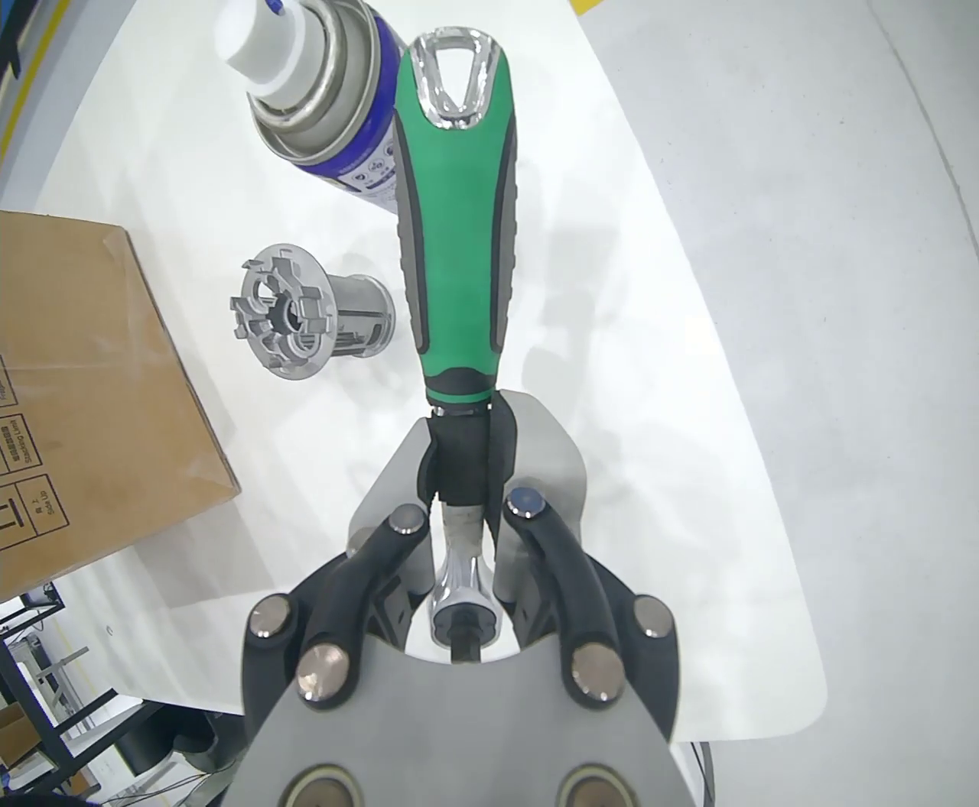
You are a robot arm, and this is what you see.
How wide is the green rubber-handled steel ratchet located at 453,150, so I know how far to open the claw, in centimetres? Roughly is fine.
3 centimetres

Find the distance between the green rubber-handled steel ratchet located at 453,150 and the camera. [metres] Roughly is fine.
0.07 metres

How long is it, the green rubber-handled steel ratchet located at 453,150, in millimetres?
86 millimetres

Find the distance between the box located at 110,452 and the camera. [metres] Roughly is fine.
0.23 metres

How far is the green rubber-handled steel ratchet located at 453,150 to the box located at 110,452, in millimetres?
291 millimetres

